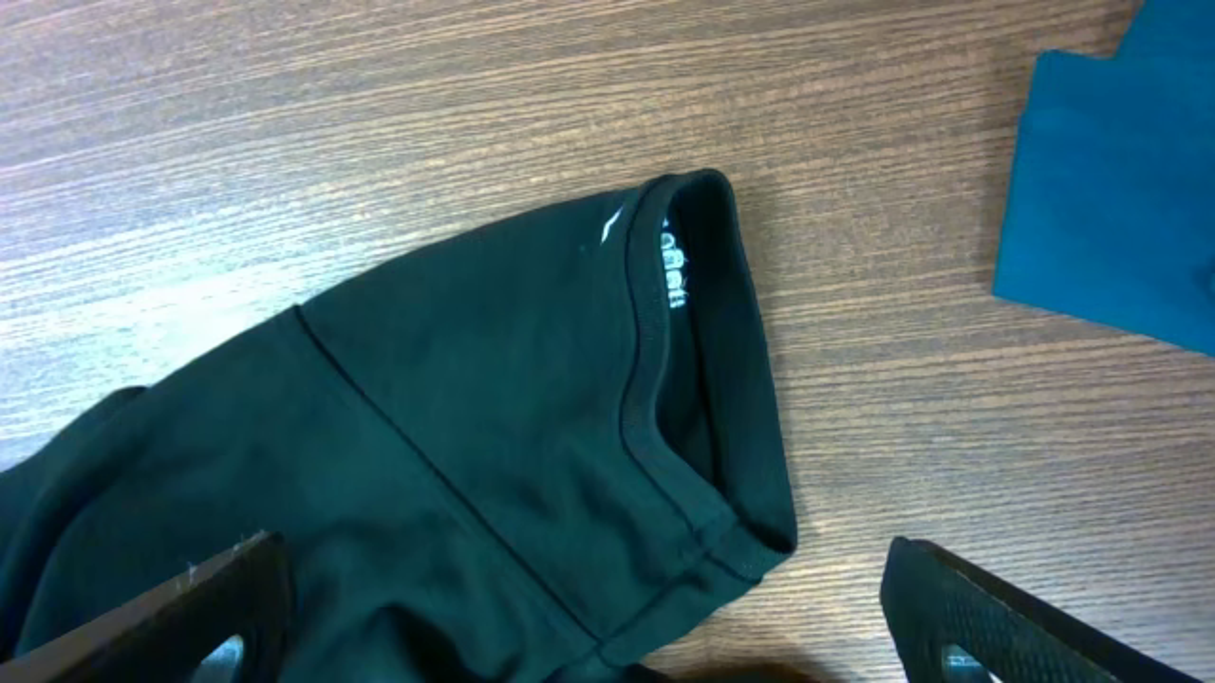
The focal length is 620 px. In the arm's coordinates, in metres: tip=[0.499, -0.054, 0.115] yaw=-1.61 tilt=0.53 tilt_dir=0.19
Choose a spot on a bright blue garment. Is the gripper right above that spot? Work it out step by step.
Bright blue garment: pixel (1107, 243)
Spot straight below the gripper: (646, 470)
Error right in the image ~ 0.145 m
Error up in the image ~ 0.075 m
Image right, in the arm's axes = (cos(yaw), sin(yaw)) = (cos(-1.61), sin(-1.61)) = (-0.039, -0.999)
Image up, in the arm's axes = (-sin(yaw), cos(yaw)) = (0.999, -0.039)
Move = error right * image right + error up * image up = 0.145 * (-0.039, -0.999) + 0.075 * (0.999, -0.039) = (0.069, -0.148) m
Goal = tip + move = (0.499, -0.054) + (0.069, -0.148) = (0.568, -0.202) m
Length of the move = sqrt(0.069**2 + (-0.148)**2) = 0.163 m
Lined up (within 0.02 m)? 0.163 >= 0.02, so no
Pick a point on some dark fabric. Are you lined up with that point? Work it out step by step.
Dark fabric: pixel (414, 427)
Spot straight below the gripper: (646, 470)
Error right in the image ~ -0.087 m
Error up in the image ~ 0.013 m
Image right, in the arm's axes = (cos(yaw), sin(yaw)) = (cos(-1.61), sin(-1.61)) = (-0.039, -0.999)
Image up, in the arm's axes = (-sin(yaw), cos(yaw)) = (0.999, -0.039)
Move = error right * image right + error up * image up = -0.087 * (-0.039, -0.999) + 0.013 * (0.999, -0.039) = (0.016, 0.086) m
Goal = tip + move = (0.499, -0.054) + (0.016, 0.086) = (0.515, 0.032) m
Length of the move = sqrt(0.016**2 + 0.086**2) = 0.087 m
Lined up (within 0.02 m)? 0.087 >= 0.02, so no
